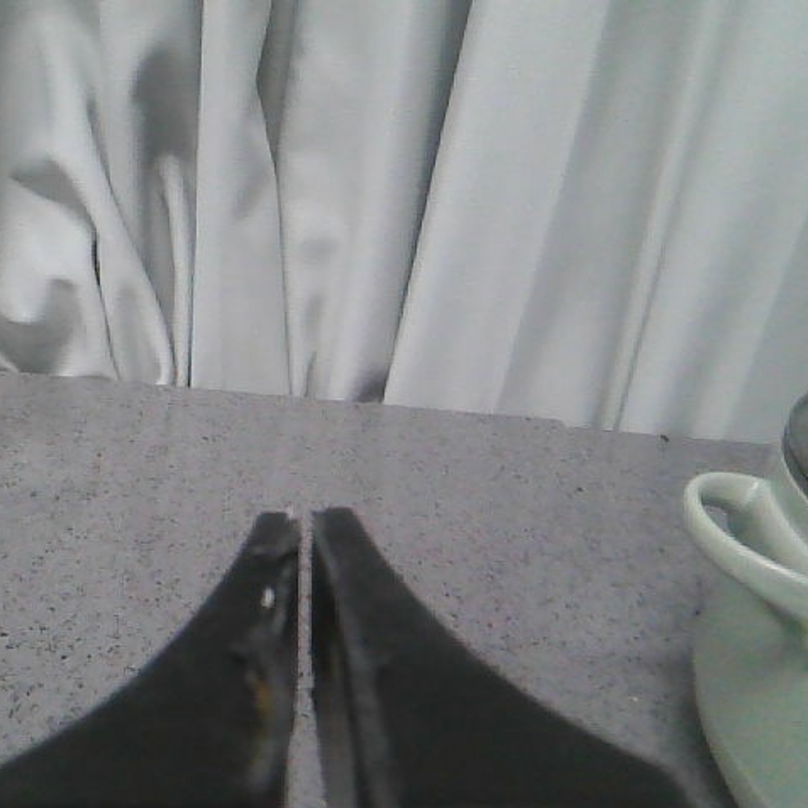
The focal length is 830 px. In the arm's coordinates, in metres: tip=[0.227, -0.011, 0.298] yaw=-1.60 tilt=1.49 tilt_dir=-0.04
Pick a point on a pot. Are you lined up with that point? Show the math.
Pot: pixel (771, 625)
Going straight down, the gripper lands: below the picture
Error right in the picture ≈ 0.176 m
Error up in the picture ≈ 0.130 m
Picture right, in the arm's axes = (cos(yaw), sin(yaw)) = (cos(-1.60), sin(-1.60)) = (-0.029, -1.000)
Picture up, in the arm's axes = (-sin(yaw), cos(yaw)) = (1.000, -0.029)
Move = error right * picture right + error up * picture up = 0.176 * (-0.029, -1.000) + 0.130 * (1.000, -0.029) = (0.125, -0.180) m
New position = tip + move = (0.227, -0.011) + (0.125, -0.180) = (0.352, -0.191) m
Length of the move = sqrt(0.125^2 + (-0.180)^2) = 0.219 m
Lined up (within 0.02 m)? 0.219 >= 0.02, so no
